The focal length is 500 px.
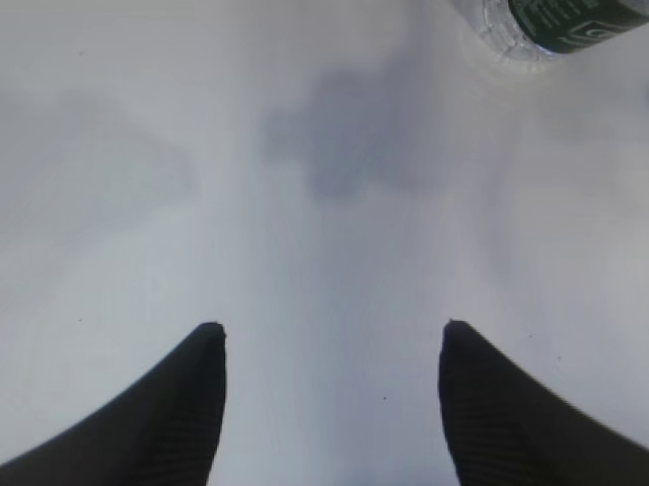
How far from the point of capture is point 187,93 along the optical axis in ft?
0.77

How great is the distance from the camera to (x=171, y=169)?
0.24 metres

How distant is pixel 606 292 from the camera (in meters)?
0.28

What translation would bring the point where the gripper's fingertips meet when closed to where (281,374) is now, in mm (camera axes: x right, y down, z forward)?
(-24, 43, 133)

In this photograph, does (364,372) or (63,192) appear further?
(364,372)

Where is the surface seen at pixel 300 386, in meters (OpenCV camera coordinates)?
(-0.012, 0.082, 0.256)

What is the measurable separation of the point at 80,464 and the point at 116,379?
0.19 metres

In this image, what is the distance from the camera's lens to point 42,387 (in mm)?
234

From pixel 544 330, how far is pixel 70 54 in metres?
0.28

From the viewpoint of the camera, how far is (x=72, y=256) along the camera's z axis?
23.2cm

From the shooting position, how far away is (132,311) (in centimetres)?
23.9

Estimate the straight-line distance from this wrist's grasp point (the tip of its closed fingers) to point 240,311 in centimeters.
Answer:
13.5

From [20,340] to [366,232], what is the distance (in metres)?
0.17

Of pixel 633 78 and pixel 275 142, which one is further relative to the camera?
pixel 633 78

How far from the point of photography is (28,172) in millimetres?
226

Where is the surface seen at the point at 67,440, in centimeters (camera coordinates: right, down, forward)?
(-3.7, 3.1, 7.2)

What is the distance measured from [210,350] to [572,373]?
25.1 cm

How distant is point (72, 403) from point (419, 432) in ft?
0.57

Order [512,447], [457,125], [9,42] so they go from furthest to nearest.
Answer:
[457,125]
[9,42]
[512,447]

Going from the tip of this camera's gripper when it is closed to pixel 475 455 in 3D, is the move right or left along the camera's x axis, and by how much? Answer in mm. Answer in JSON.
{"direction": "right", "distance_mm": 27}

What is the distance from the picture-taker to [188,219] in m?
0.24

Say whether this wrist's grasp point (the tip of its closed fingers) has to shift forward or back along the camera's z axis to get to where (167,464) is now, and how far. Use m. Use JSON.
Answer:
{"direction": "back", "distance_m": 0.040}

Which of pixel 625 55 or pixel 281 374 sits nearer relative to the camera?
pixel 281 374

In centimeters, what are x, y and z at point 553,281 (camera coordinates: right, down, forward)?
(12.6, 3.1, 27.8)

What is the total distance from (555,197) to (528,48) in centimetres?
8.2

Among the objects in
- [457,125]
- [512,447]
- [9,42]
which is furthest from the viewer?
[457,125]

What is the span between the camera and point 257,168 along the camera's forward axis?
0.24m
